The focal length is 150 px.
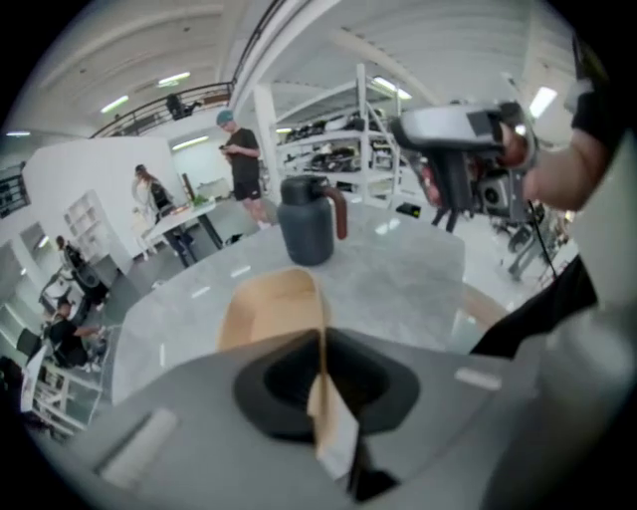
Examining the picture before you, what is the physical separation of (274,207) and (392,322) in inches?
139.07

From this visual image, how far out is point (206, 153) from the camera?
146.90 inches

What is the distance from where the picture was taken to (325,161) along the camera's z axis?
59.42 inches

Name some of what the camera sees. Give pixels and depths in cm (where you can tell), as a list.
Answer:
- tan container (266,311)
- grey marble counter (398,275): 34.2 cm

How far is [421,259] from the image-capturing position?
1.225 ft

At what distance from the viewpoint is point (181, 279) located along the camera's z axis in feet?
1.32

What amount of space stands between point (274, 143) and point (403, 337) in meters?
3.02

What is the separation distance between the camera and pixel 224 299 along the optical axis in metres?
0.33

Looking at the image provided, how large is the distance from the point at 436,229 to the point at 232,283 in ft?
2.38

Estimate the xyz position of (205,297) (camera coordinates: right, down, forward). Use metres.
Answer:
(-0.307, 0.111, 0.338)

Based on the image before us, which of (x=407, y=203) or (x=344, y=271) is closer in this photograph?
(x=344, y=271)

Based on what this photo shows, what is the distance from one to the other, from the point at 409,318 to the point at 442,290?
12.3 centimetres

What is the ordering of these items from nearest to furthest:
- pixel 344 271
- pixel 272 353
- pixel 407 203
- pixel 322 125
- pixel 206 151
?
pixel 272 353
pixel 344 271
pixel 322 125
pixel 407 203
pixel 206 151

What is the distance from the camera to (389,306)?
280 mm

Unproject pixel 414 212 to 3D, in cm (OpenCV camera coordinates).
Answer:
(127.2, -58.2, 177.0)

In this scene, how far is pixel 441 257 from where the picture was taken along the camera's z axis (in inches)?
14.56

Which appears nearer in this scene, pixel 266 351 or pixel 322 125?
pixel 266 351

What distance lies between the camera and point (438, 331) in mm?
219
